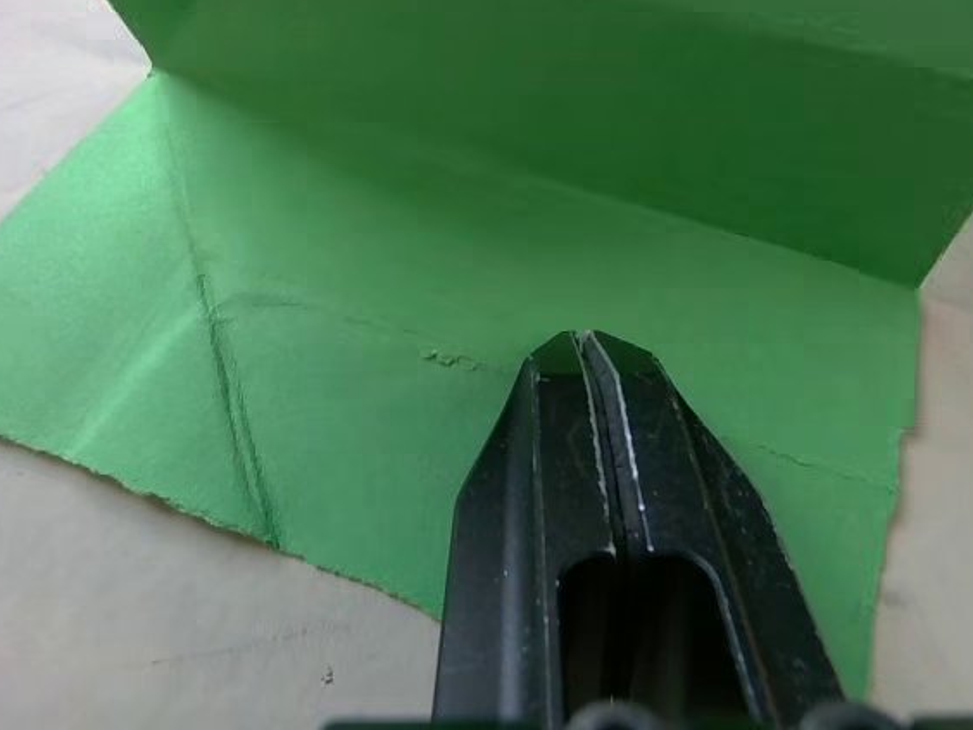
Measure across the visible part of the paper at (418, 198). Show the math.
Real size ~ 14.9 cm
Endpoints: (92, 136), (915, 293)
Apparent size = sqrt((915 - 92)**2 + (293 - 136)**2) = 838 px
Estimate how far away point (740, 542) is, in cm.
6.2
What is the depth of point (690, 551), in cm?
5.8
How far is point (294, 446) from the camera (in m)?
0.092
